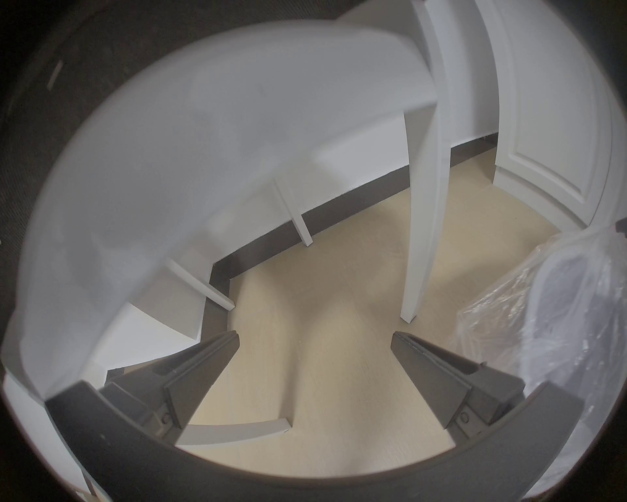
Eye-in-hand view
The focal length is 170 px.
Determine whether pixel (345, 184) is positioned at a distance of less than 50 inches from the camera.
yes
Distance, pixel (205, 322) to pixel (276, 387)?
about 9.6 inches
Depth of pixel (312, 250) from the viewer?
about 21.2 inches
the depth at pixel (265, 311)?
about 17.4 inches
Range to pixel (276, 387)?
about 11.7 inches
